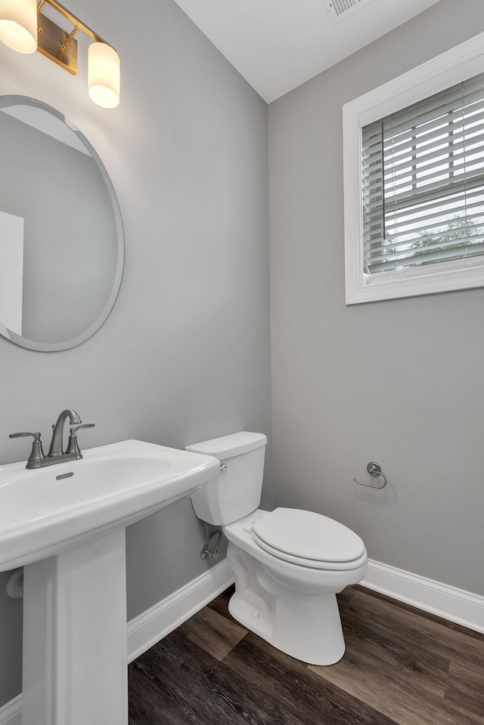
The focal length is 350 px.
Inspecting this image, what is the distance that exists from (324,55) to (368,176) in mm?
660

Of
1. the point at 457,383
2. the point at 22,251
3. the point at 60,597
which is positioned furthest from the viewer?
the point at 457,383

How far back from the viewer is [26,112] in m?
1.05

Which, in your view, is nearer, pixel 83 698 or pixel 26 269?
pixel 83 698

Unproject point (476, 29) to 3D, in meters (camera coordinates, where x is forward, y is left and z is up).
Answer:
(1.45, -0.97, 1.38)

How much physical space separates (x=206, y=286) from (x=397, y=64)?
137 centimetres

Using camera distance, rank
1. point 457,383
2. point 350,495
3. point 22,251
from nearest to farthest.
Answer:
point 22,251, point 457,383, point 350,495

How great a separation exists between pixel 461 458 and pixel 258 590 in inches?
40.2

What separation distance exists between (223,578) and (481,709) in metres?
1.02

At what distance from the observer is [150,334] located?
55.3 inches

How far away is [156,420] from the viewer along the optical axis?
4.60 ft

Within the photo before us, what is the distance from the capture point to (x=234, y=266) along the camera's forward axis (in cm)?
183

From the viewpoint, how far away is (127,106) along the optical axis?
4.35 feet

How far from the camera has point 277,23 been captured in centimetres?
164

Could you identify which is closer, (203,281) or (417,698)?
(417,698)

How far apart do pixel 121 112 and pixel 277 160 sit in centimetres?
105

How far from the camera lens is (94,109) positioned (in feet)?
4.00

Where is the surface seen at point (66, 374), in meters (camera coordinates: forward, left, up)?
(1.14, 0.57, -0.04)

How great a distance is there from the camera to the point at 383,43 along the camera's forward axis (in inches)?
66.4

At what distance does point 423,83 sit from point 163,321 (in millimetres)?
1570

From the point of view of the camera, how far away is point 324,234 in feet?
6.17

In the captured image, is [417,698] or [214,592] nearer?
[417,698]

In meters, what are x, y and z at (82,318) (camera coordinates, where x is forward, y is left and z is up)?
(1.18, 0.53, 0.15)
